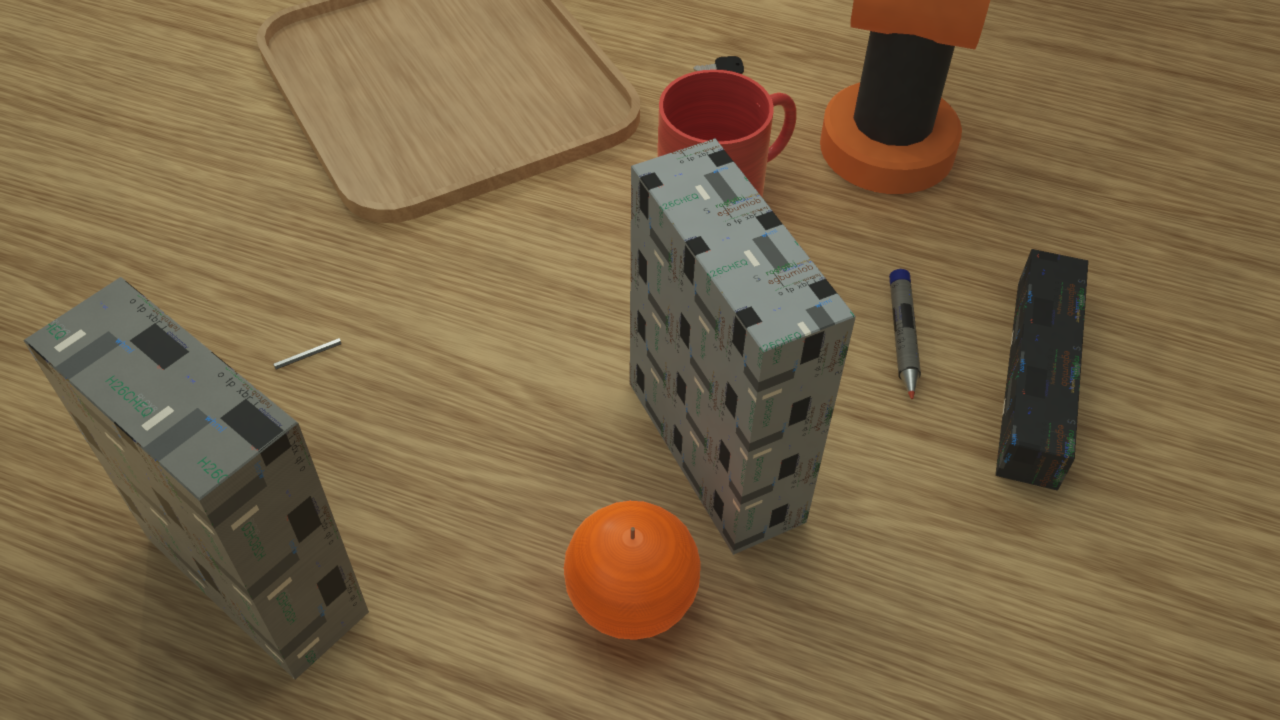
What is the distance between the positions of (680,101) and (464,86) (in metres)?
0.232

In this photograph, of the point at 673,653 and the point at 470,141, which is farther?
the point at 470,141

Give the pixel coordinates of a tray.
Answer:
(443, 96)

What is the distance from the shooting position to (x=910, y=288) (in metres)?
0.903

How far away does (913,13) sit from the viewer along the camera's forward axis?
86.2cm

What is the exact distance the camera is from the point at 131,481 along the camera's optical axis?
2.177 ft

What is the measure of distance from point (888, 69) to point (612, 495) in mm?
401

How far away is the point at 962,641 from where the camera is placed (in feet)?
2.419

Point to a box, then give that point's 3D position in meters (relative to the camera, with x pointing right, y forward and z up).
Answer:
(1044,371), at (0.282, 0.820, -0.008)

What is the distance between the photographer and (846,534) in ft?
2.572

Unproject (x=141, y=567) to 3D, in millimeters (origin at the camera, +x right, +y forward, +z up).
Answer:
(-323, 763, -134)

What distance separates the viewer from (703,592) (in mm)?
756

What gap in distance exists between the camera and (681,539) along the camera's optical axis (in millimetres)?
704

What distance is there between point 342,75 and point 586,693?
63.0 centimetres

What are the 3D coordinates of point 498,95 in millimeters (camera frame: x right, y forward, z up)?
(-127, 1056, 237)

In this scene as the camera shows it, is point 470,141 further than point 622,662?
Yes

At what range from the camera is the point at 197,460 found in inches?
22.33

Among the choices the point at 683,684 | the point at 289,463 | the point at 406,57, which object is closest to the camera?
the point at 289,463

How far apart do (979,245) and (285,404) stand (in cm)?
55.3
